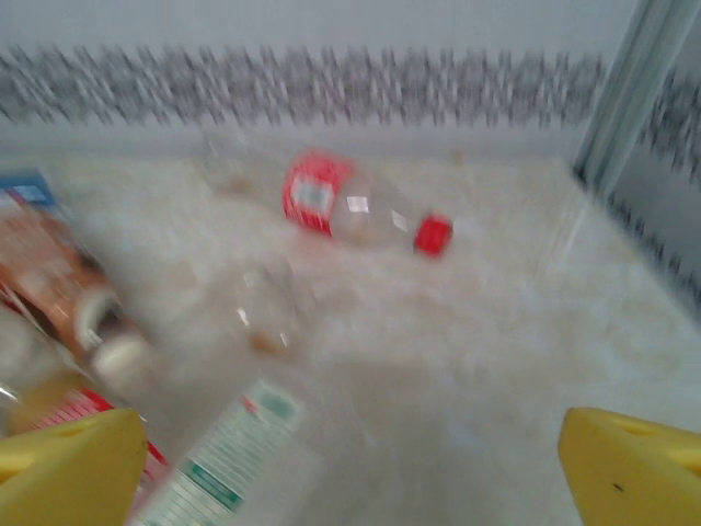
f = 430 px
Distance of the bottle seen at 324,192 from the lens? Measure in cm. The bottle seen at 324,192 sits about 32.5 centimeters away.
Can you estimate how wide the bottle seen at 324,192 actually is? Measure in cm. Best guess: 6.3 centimeters.
